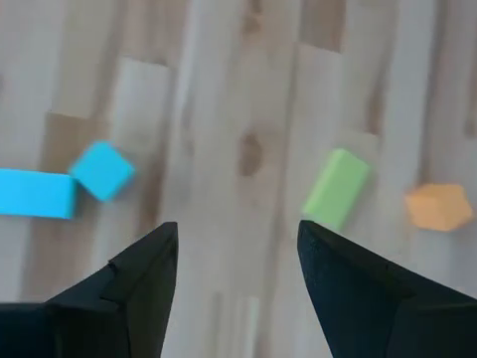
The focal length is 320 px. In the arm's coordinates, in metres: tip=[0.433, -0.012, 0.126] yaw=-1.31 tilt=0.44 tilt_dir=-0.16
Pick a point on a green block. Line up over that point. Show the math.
Green block: at (336, 187)
Where the gripper would land: (193, 216)
Gap right in the picture ≈ 0.111 m
Gap up in the picture ≈ 0.022 m
Picture right, in the arm's axes = (cos(yaw), sin(yaw)) = (cos(-1.31), sin(-1.31)) = (0.258, -0.966)
Picture up, in the arm's axes = (-sin(yaw), cos(yaw)) = (0.966, 0.258)
Move = gap right * picture right + gap up * picture up = 0.111 * (0.258, -0.966) + 0.022 * (0.966, 0.258) = (0.050, -0.102) m
Target = tip + move = (0.433, -0.012) + (0.050, -0.102) = (0.483, -0.114) m
Length of the move = sqrt(0.050^2 + (-0.102)^2) = 0.114 m
Lined up already (within 0.02 m)? 0.114 >= 0.02, so no
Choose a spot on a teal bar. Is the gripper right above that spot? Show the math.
Teal bar: at (23, 192)
Where the gripper would land: (193, 216)
Gap right in the picture ≈ -0.114 m
Gap up in the picture ≈ 0.018 m
Picture right, in the arm's axes = (cos(yaw), sin(yaw)) = (cos(-1.31), sin(-1.31)) = (0.258, -0.966)
Picture up, in the arm's axes = (-sin(yaw), cos(yaw)) = (0.966, 0.258)
Move = gap right * picture right + gap up * picture up = -0.114 * (0.258, -0.966) + 0.018 * (0.966, 0.258) = (-0.012, 0.115) m
Target = tip + move = (0.433, -0.012) + (-0.012, 0.115) = (0.421, 0.103) m
Length of the move = sqrt((-0.012)^2 + 0.115^2) = 0.116 m
Lined up (within 0.02 m)? 0.116 >= 0.02, so no
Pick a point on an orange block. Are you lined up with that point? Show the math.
Orange block: at (438, 207)
Where the gripper would land: (193, 216)
Gap right in the picture ≈ 0.194 m
Gap up in the picture ≈ 0.006 m
Picture right, in the arm's axes = (cos(yaw), sin(yaw)) = (cos(-1.31), sin(-1.31)) = (0.258, -0.966)
Picture up, in the arm's axes = (-sin(yaw), cos(yaw)) = (0.966, 0.258)
Move = gap right * picture right + gap up * picture up = 0.194 * (0.258, -0.966) + 0.006 * (0.966, 0.258) = (0.056, -0.186) m
Target = tip + move = (0.433, -0.012) + (0.056, -0.186) = (0.489, -0.198) m
Length of the move = sqrt(0.056^2 + (-0.186)^2) = 0.194 m
Lined up (within 0.02 m)? 0.194 >= 0.02, so no
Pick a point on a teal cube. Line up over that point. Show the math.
Teal cube: at (104, 170)
Where the gripper would land: (193, 216)
Gap right in the picture ≈ -0.061 m
Gap up in the picture ≈ 0.032 m
Picture right, in the arm's axes = (cos(yaw), sin(yaw)) = (cos(-1.31), sin(-1.31)) = (0.258, -0.966)
Picture up, in the arm's axes = (-sin(yaw), cos(yaw)) = (0.966, 0.258)
Move = gap right * picture right + gap up * picture up = -0.061 * (0.258, -0.966) + 0.032 * (0.966, 0.258) = (0.015, 0.067) m
Target = tip + move = (0.433, -0.012) + (0.015, 0.067) = (0.448, 0.055) m
Length of the move = sqrt(0.015^2 + 0.067^2) = 0.069 m
Lined up already (within 0.02 m)? 0.069 >= 0.02, so no
